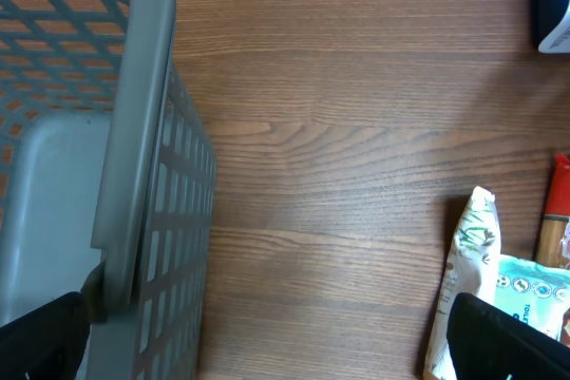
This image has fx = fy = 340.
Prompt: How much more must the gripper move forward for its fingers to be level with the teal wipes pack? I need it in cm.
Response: 17.0 cm

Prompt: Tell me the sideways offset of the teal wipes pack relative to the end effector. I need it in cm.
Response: right 25.6 cm

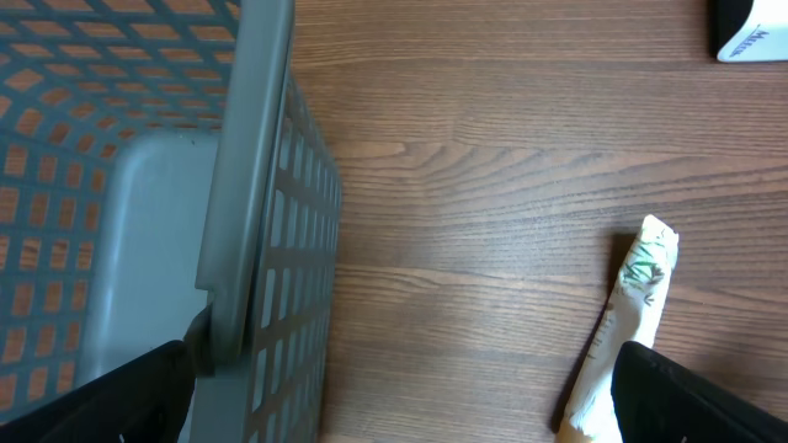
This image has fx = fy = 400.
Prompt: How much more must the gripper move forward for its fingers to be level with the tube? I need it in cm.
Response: 19.2 cm

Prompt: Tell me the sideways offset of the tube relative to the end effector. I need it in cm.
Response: right 19.6 cm

